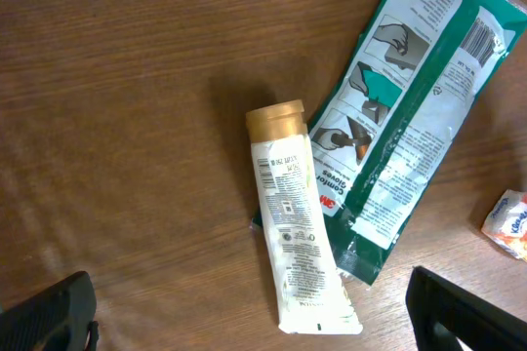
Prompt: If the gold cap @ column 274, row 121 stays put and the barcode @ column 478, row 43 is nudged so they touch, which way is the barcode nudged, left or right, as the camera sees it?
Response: left

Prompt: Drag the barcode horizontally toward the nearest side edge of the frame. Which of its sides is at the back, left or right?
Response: left

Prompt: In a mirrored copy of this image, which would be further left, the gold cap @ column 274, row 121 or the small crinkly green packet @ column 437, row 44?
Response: the small crinkly green packet

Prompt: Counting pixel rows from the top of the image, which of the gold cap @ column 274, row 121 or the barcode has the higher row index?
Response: the gold cap

